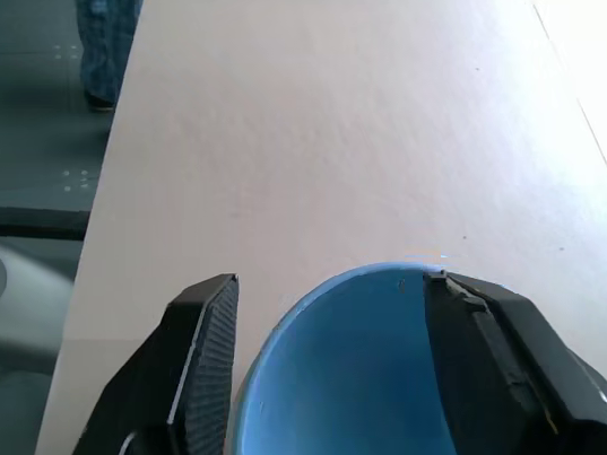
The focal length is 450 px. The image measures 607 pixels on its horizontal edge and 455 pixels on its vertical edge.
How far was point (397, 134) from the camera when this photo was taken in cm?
32.0

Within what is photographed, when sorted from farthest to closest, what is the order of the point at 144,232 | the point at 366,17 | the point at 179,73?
the point at 366,17
the point at 179,73
the point at 144,232

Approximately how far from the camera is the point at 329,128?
30.8 centimetres

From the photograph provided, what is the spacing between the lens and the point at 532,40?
432 mm

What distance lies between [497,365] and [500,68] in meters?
0.391

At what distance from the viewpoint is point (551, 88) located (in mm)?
399

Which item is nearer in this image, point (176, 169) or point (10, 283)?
point (176, 169)

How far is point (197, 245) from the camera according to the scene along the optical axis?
24.0 cm

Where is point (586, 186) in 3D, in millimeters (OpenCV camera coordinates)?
(217, -31, 345)

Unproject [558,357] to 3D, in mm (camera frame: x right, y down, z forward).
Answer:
(36, 19, 63)

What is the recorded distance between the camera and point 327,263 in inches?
9.99

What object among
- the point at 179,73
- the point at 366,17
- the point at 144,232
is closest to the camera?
the point at 144,232

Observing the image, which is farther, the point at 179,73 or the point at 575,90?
the point at 575,90

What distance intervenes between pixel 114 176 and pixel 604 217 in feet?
1.123

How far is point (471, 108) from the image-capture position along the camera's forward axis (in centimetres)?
35.5

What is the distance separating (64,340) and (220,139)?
147 mm

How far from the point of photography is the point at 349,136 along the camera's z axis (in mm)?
309

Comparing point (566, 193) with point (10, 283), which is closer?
point (566, 193)

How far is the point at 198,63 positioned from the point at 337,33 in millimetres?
121

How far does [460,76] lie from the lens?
373mm

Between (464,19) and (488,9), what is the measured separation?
0.140 feet

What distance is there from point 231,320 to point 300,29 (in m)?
0.320

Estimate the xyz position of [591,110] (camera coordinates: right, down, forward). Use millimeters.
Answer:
(254, -104, 398)
